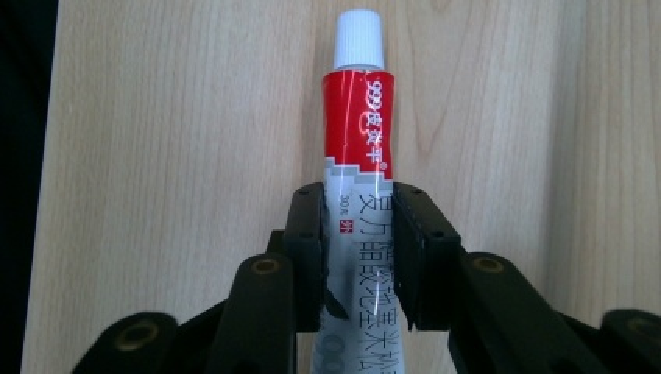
Q1. Judging by depth only, is the surface at <223, 200> nearer to the viewer than the tube? Format: JSON
A1. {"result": false}

Q2. Let me check the distance from the surface at <482, 223> to the surface at <162, 186>. (in meters) Round it. Format: JSON
A2. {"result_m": 0.11}

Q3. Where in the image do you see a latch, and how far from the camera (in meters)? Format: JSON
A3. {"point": null, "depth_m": null}

